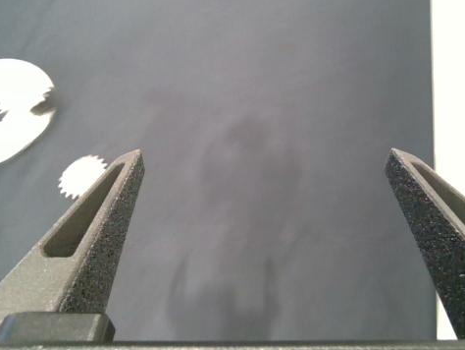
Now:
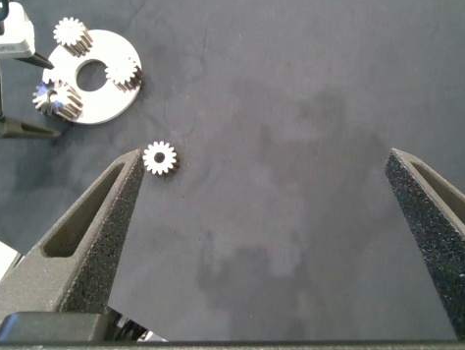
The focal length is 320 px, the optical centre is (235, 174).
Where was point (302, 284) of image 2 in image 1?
[252, 266]
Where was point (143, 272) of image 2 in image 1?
hidden
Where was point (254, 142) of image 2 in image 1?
[178, 142]
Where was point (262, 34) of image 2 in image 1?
[166, 44]
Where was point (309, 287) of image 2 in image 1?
[259, 267]
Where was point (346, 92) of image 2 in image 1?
[254, 84]
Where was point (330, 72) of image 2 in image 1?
[235, 68]
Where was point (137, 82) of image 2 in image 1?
[47, 105]
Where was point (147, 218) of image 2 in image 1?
hidden
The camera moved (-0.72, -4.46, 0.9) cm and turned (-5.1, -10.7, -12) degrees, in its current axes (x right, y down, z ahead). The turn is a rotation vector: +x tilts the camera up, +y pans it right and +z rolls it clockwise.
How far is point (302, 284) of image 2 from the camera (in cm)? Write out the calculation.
Same point in image 1: (252, 266)
Lens distortion: small
Without the rotation = (252, 266) rotated by (5.1, 10.7, 12) degrees = (295, 245)
Shift in y = 245 − 284 = -39 px
Pixels from centre = 245 − 174 = 71 px
Depth = (focal length × move down − pixels from centre × move ahead) ÷ shift = (320 × (-4.46) − 71 × 0.9) ÷ (-39) = (-1427.2 − 63.9) ÷ (-39) = -1491.1 ÷ (-39) = 38.2 cm
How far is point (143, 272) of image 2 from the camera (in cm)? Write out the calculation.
Same point in image 1: hidden, so can't triangulate
Estimated depth ≈ 39.6 cm
